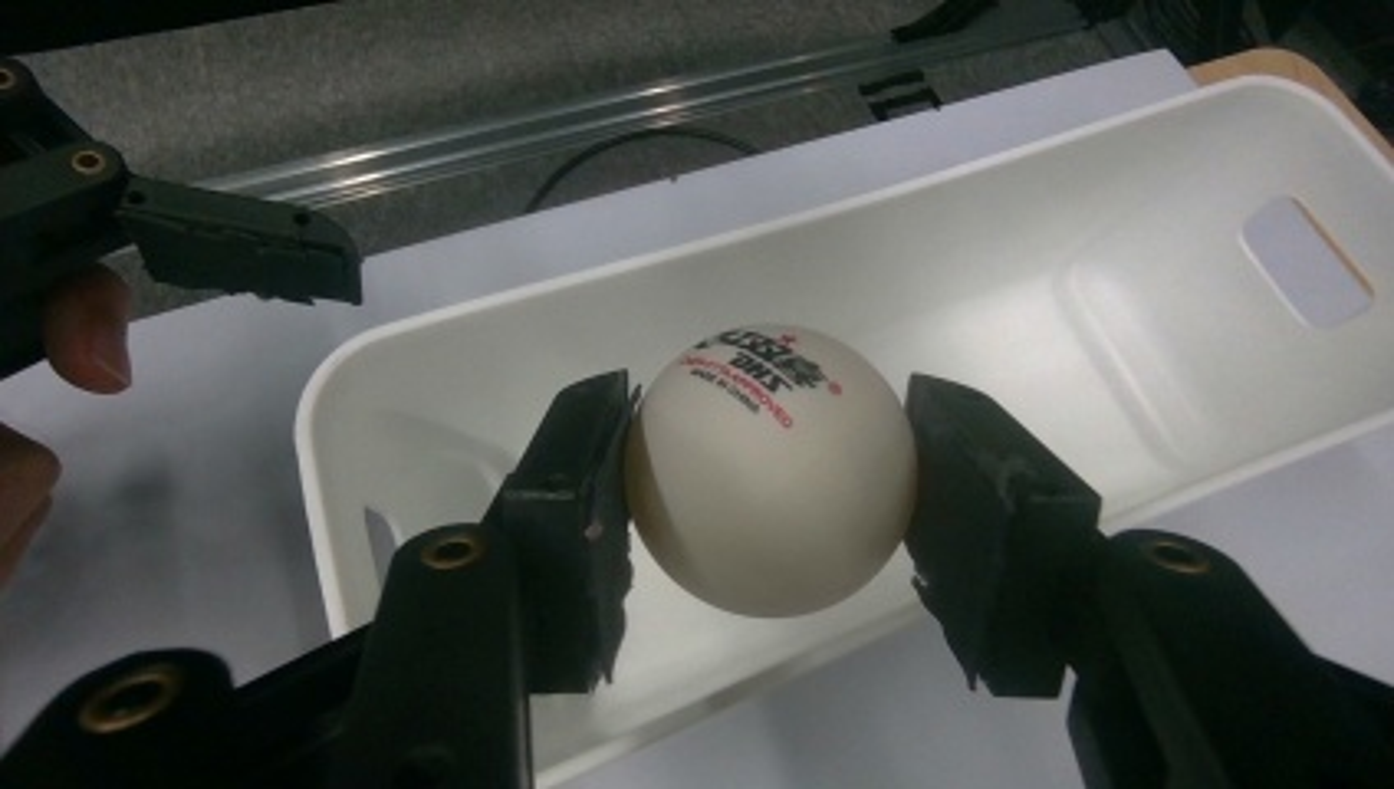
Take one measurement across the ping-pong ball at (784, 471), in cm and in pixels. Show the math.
Real span ≈ 3.6 cm
Endpoints: (626, 471), (915, 471)
Apparent span = 915 - 626 = 289 px
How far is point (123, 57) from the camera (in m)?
1.14
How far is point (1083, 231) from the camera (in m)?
0.25
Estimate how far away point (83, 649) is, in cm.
22.1
